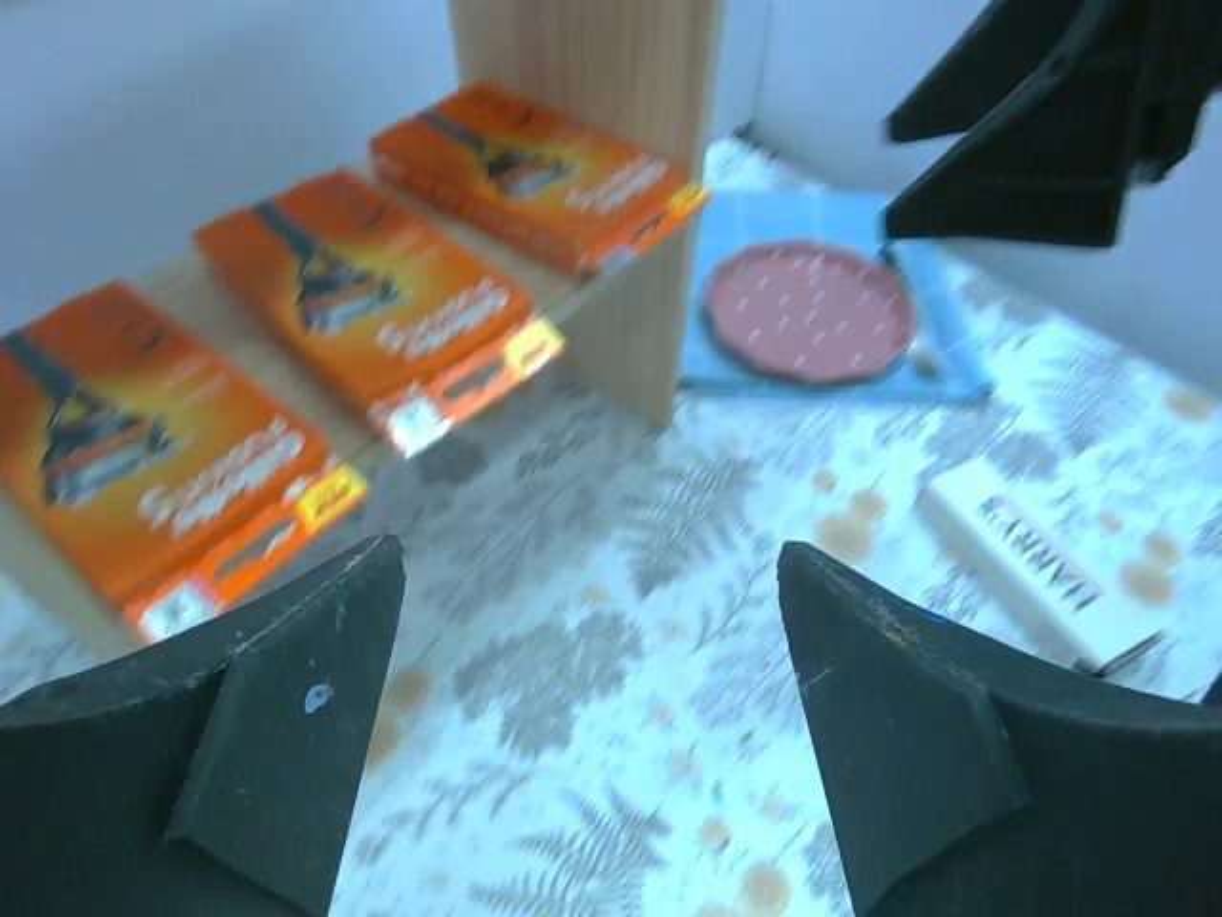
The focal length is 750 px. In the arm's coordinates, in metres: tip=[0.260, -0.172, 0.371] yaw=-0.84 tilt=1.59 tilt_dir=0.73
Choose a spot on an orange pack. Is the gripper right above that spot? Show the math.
Orange pack: pixel (575, 195)
Spot straight below the gripper: (572, 909)
Gap right in the picture ≈ -0.009 m
Gap up in the picture ≈ 0.313 m
Picture right, in the arm's axes = (cos(yaw), sin(yaw)) = (cos(-0.84), sin(-0.84)) = (0.667, -0.745)
Picture up, in the arm's axes = (-sin(yaw), cos(yaw)) = (0.745, 0.667)
Move = gap right · picture right + gap up · picture up = -0.009 · (0.667, -0.745) + 0.313 · (0.745, 0.667) = (0.227, 0.215) m
Target = tip + move = (0.260, -0.172) + (0.227, 0.215) = (0.487, 0.043) m
Length of the move = √(0.227² + 0.215²) = 0.313 m
Lined up (within 0.02 m)? 0.313 ≥ 0.02, so no
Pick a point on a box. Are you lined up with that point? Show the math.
Box: pixel (409, 325)
Spot straight below the gripper: (572, 909)
Gap right in the picture ≈ -0.086 m
Gap up in the picture ≈ 0.201 m
Picture right, in the arm's axes = (cos(yaw), sin(yaw)) = (cos(-0.84), sin(-0.84)) = (0.667, -0.745)
Picture up, in the arm's axes = (-sin(yaw), cos(yaw)) = (0.745, 0.667)
Move = gap right · picture right + gap up · picture up = -0.086 · (0.667, -0.745) + 0.201 · (0.745, 0.667) = (0.092, 0.198) m
Target = tip + move = (0.260, -0.172) + (0.092, 0.198) = (0.352, 0.026) m
Length of the move = √(0.092² + 0.198²) = 0.218 m
Lined up (within 0.02 m)? 0.218 ≥ 0.02, so no
